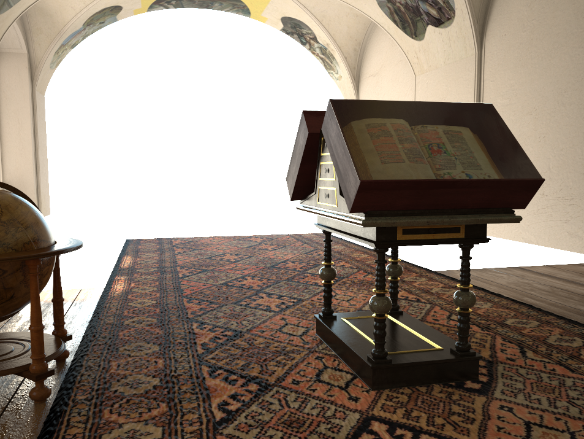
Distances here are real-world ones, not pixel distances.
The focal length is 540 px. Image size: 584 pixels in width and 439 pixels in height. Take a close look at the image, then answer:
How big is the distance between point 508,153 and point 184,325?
326 centimetres

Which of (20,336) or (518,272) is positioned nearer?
(20,336)

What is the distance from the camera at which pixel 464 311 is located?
377cm

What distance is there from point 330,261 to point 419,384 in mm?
1403

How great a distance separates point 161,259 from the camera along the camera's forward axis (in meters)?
9.14

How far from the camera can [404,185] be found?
3.26 m

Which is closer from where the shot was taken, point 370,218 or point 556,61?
point 370,218

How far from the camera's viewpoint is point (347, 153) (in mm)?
3378

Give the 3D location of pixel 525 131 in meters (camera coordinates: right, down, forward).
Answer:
(4.78, -1.81, 11.23)

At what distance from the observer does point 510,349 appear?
447cm

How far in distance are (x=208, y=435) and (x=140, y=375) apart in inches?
43.3

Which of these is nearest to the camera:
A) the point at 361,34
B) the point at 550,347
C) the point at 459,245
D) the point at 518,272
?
the point at 459,245

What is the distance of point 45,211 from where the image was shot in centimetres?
1867

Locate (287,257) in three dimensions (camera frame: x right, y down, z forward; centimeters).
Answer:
(-7, 65, 930)

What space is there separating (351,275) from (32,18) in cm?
1423

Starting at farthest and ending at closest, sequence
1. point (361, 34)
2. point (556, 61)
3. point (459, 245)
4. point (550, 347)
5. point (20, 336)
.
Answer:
point (361, 34) > point (556, 61) > point (550, 347) > point (20, 336) > point (459, 245)

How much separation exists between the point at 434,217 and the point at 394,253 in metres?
1.45

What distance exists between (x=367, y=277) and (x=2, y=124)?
14.4 m

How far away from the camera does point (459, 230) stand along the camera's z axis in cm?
367

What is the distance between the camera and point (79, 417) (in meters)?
3.23

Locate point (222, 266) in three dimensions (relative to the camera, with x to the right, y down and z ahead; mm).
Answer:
(-1082, 731, 8391)

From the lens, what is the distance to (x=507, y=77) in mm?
11773

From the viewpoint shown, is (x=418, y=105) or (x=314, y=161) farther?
(x=314, y=161)
